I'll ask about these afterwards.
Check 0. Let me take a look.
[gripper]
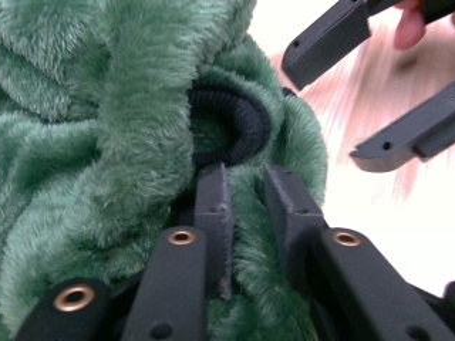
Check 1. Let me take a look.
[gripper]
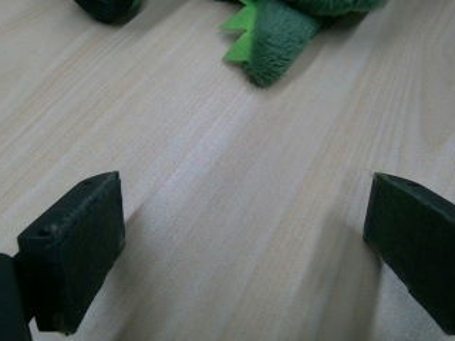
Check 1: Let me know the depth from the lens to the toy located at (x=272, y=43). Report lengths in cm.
12.5
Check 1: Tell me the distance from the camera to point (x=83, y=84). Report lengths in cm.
13.2
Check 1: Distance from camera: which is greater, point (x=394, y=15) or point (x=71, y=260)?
point (x=394, y=15)
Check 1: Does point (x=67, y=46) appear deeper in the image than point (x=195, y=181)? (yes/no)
Yes
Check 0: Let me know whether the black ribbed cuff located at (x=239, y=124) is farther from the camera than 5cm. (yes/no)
Yes
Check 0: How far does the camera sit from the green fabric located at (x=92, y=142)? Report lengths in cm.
7.9
